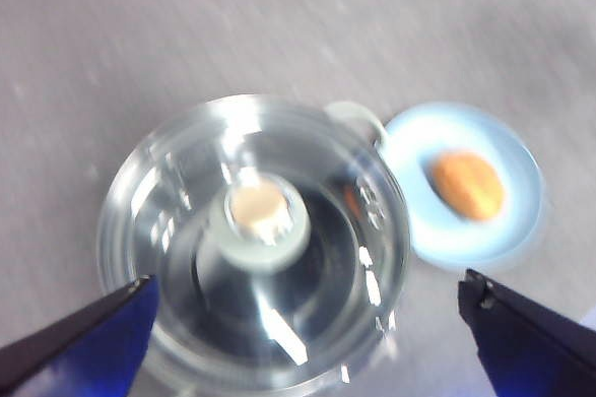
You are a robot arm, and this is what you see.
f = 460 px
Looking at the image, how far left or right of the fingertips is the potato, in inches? right by 6.6
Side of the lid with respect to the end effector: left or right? left
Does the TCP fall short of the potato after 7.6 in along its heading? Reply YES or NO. YES
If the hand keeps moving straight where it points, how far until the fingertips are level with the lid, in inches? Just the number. 6.7
